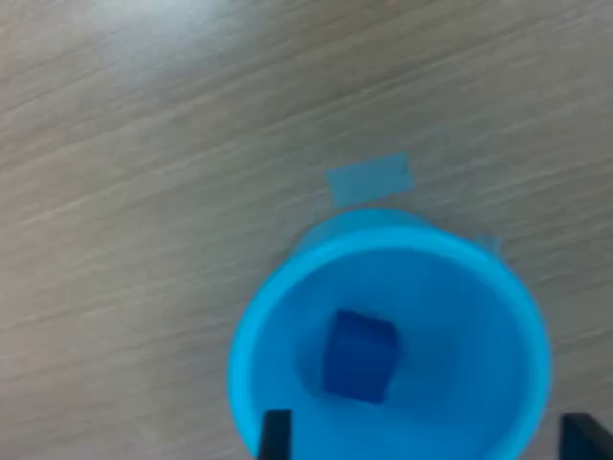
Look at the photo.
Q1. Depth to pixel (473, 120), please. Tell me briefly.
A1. Approximately 23.5 cm.

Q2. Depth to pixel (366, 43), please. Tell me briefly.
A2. Approximately 22.9 cm.

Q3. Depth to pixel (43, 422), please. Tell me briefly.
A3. Approximately 27.7 cm.

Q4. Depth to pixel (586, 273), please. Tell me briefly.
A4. Approximately 24.9 cm.

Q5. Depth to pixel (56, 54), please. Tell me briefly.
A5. Approximately 23.4 cm.

